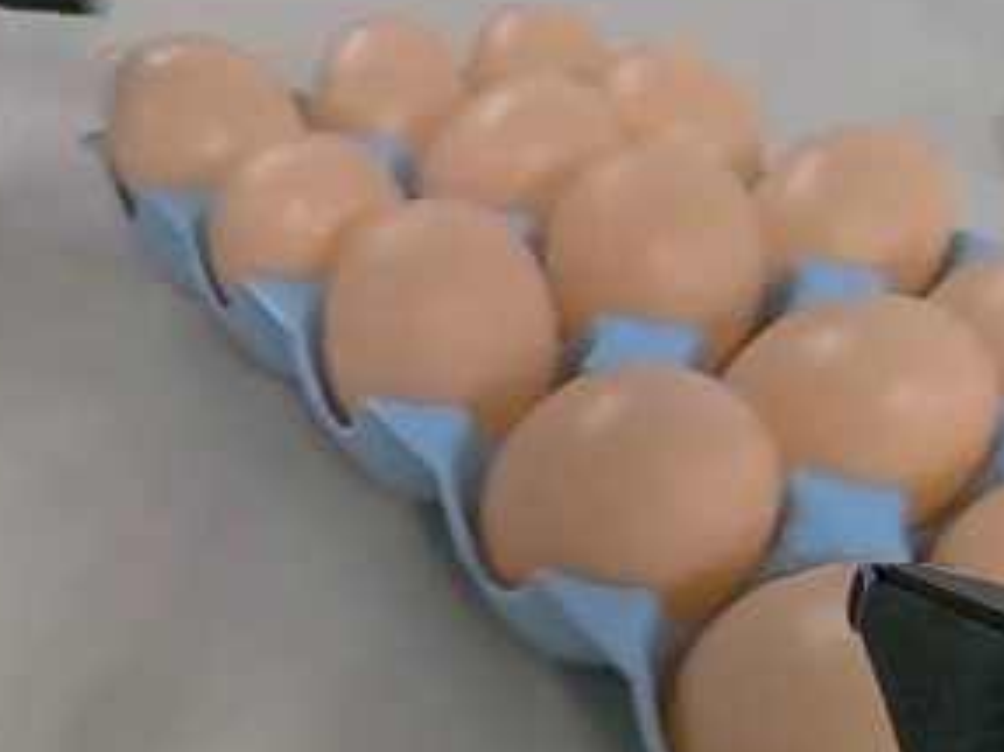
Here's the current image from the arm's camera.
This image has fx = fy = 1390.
Operator: Width across the egg at 638,480, please. [centimeters]
Robot: The real width of the egg at 638,480 is roughly 4.4 cm.
